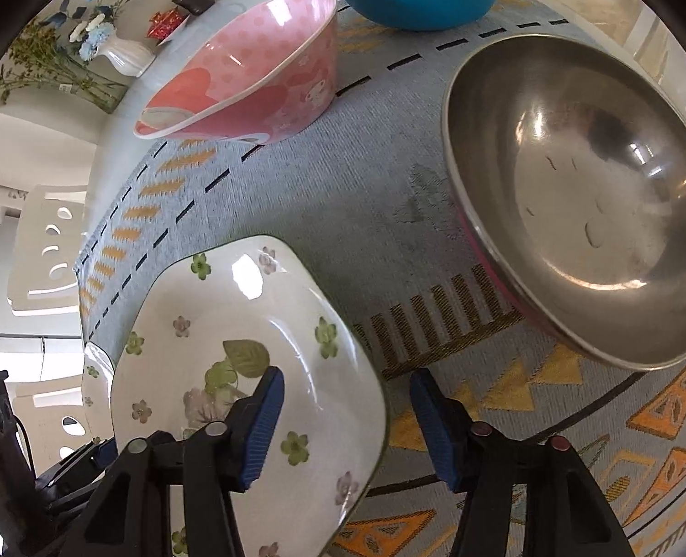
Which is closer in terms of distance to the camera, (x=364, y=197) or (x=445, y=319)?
(x=445, y=319)

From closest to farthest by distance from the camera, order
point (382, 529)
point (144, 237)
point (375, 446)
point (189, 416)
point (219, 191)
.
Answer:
point (375, 446) < point (382, 529) < point (189, 416) < point (219, 191) < point (144, 237)

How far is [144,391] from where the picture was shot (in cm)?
15.1

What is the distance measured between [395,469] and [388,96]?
211 mm

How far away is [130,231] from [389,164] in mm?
282

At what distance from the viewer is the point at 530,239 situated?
0.101 m

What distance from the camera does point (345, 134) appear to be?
0.504 ft

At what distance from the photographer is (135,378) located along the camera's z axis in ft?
0.496

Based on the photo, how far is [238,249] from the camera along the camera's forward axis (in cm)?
14.7

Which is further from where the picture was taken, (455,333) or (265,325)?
(265,325)

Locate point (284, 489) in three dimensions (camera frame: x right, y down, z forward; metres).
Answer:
(-0.028, 0.097, 0.102)

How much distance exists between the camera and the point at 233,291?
0.504 ft

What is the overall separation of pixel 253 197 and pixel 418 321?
12.8cm

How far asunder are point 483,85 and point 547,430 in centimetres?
14.5

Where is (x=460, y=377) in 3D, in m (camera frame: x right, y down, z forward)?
(0.053, 0.043, 0.113)

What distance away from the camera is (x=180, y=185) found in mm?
214

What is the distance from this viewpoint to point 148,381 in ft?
0.507

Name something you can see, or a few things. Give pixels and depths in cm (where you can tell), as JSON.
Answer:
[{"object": "blue steel-lined bowl", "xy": [413, 5]}, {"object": "pink bowl", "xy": [249, 79], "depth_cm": 17.9}, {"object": "red steel-lined bowl", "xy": [569, 197], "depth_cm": 9.6}]
